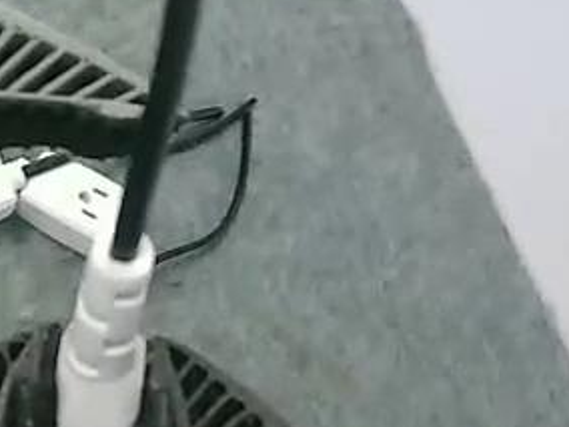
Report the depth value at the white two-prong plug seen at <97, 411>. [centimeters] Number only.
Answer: 12.0
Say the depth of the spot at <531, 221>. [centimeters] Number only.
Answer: 53.5
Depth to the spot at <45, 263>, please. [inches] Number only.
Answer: 14.3
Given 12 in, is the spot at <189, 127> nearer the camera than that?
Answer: No
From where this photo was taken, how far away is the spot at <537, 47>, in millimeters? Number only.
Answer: 510
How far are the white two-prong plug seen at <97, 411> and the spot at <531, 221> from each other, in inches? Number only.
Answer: 17.6
